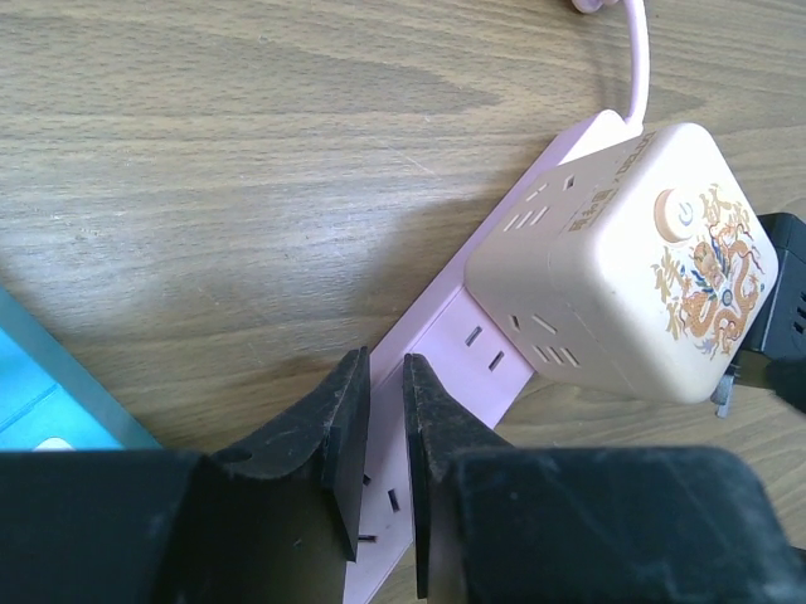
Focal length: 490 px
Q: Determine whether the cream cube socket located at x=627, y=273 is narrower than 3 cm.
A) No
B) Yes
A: A) No
